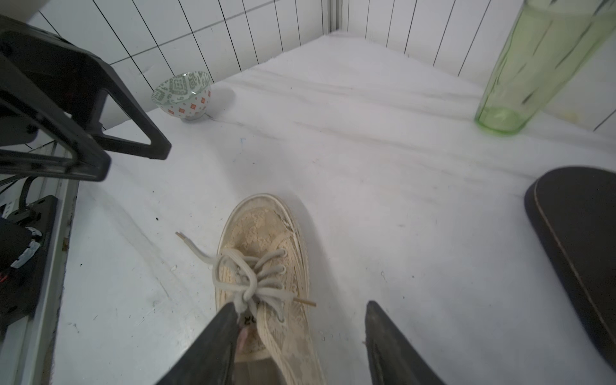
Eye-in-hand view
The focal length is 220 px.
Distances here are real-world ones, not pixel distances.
Length of the straight line joining the spot at (380,215) and the spot at (101,283)?
35.8cm
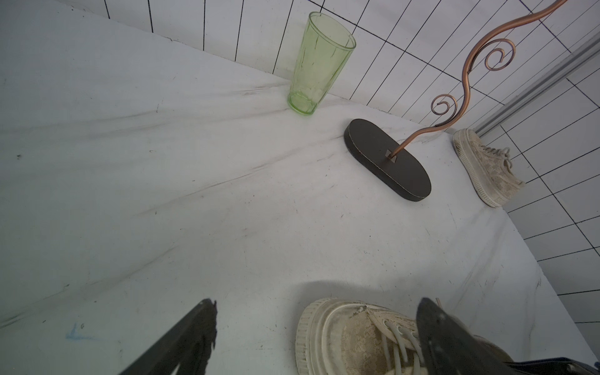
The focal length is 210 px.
Length of the straight line joining the spot at (67,254) and the spot at (204,121)?
19.9cm
